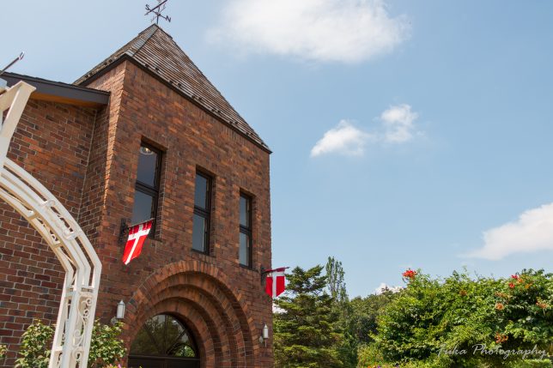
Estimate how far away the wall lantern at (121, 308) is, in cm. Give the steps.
Edge pixels: (122, 299), (119, 319)
Physical size ≈ 29.4 cm
Size in the image = √((122 - 119)² + (319 - 299)²) = 20 px
Focal length ≈ 410 px
Depth = focal length × physical size / size in the image = 410 × 29.4 / 20 = 602.7 cm
